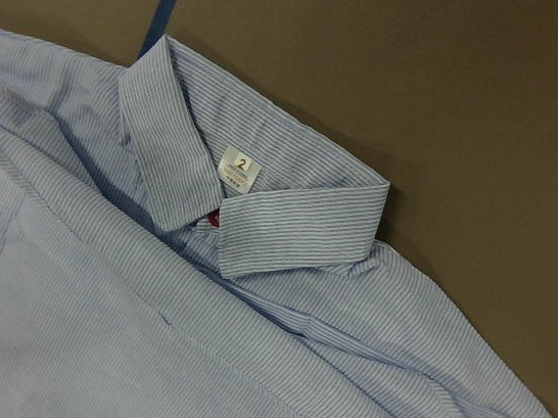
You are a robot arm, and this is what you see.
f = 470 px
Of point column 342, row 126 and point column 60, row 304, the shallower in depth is point column 342, row 126.
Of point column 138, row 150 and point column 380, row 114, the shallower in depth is point column 380, row 114.
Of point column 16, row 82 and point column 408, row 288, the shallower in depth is point column 408, row 288.
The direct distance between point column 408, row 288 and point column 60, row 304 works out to 25.8 centimeters.
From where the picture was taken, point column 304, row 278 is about 30.0 centimeters away.
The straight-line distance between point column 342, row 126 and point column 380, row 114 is 2.3 centimeters.
